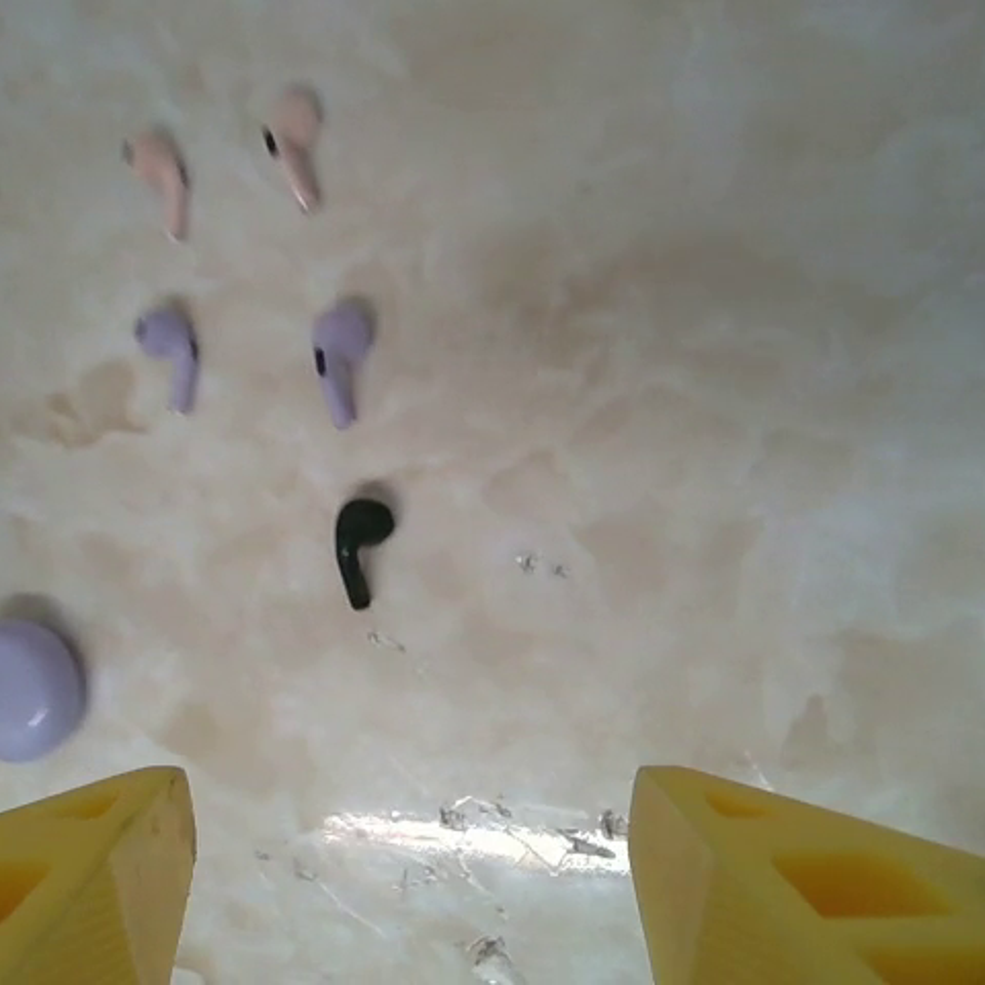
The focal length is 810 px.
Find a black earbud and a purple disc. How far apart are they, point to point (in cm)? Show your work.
Black earbud: pixel (368, 522), depth ≈ 22.9 cm
Purple disc: pixel (21, 698), depth ≈ 26.9 cm
Offset in the image plane ≈ 13.3 cm
Depth offset = 26.9 − 22.9 = 4.0 cm
Distance = √(offset in the image plane² + depth offset²) = √(13.3² + 4.0²) = 13.9 cm
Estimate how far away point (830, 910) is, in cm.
7.2
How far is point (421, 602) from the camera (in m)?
0.23
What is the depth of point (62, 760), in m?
0.29
